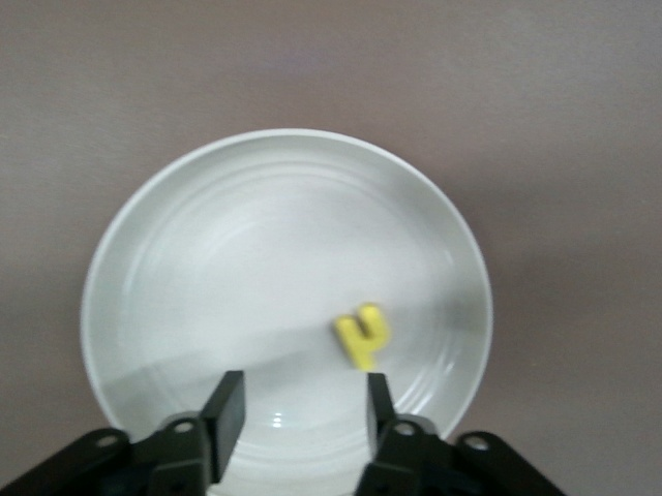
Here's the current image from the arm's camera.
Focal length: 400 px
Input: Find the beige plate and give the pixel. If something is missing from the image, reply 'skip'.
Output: column 155, row 259
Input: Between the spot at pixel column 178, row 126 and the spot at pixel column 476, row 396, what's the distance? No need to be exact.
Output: ~9 inches
